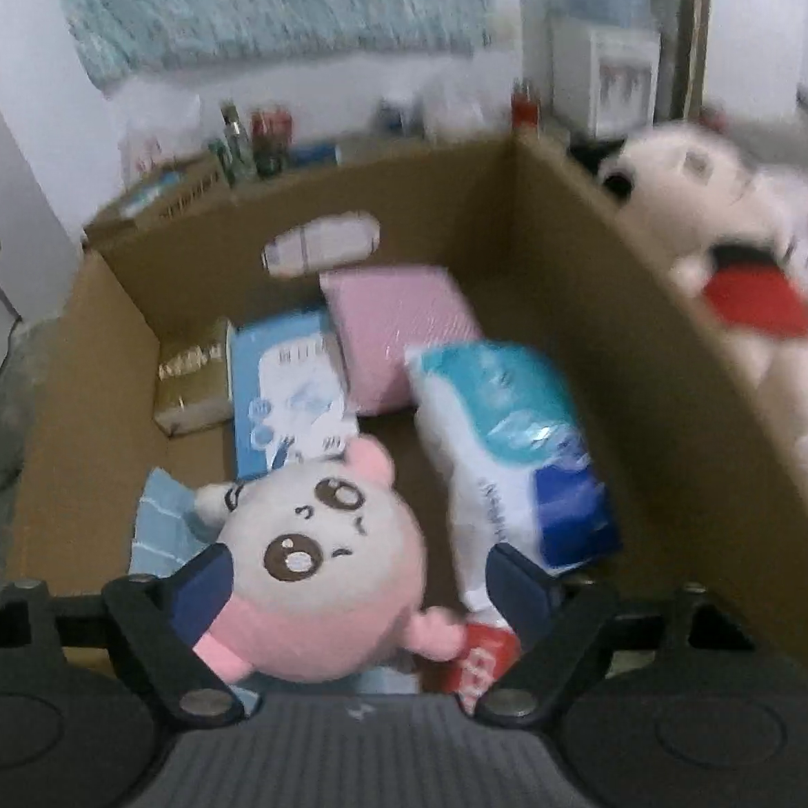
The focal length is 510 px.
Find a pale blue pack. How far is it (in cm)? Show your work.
Position in the image: (287, 390)
Edges: (232, 404), (344, 377)
Apparent size = √((344 - 232)² + (404 - 377)²) = 115 px
Physical size ≈ 6.7 cm
Distance = focal length · physical size / apparent size = 510 · 6.7 / 115 = 29.7 cm
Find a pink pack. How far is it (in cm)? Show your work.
Position in the image: (396, 335)
Edges: (341, 346), (472, 313)
Apparent size = √((472 - 341)² + (346 - 313)²) = 135 px
Physical size ≈ 8.0 cm
Distance = focal length · physical size / apparent size = 510 · 8.0 / 135 = 30.2 cm
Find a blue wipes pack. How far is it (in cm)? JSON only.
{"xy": [513, 445], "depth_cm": 20.6}
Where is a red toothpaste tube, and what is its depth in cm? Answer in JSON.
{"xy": [482, 659], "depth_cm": 18.9}
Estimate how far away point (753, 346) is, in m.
0.199
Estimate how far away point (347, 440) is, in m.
0.265
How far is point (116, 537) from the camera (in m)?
0.221
